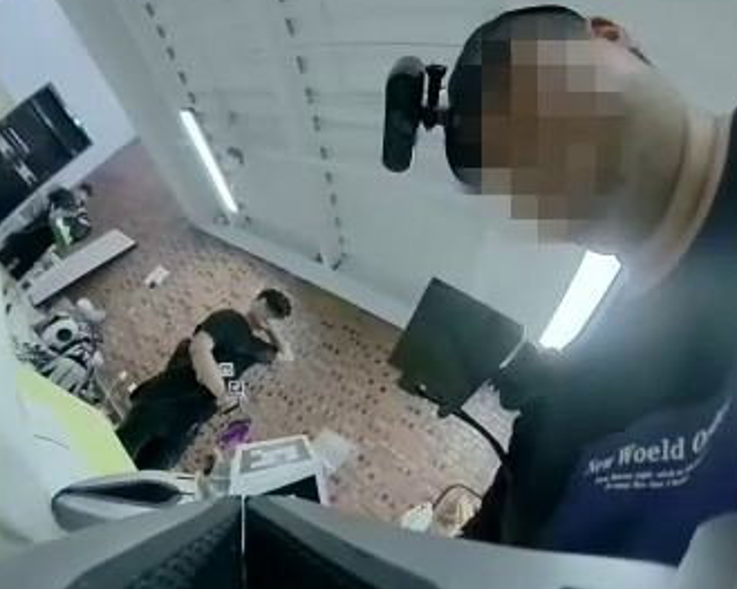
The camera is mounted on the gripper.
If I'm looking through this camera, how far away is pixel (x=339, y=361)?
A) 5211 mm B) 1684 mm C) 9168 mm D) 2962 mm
D) 2962 mm
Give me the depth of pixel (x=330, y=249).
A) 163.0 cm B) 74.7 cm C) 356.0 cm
C) 356.0 cm
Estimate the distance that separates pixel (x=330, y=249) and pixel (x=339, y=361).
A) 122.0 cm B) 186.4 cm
A) 122.0 cm
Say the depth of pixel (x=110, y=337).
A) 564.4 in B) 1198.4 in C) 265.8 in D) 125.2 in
D) 125.2 in
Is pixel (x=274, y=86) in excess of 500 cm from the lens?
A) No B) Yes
A) No
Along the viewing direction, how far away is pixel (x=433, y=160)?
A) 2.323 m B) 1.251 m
A) 2.323 m
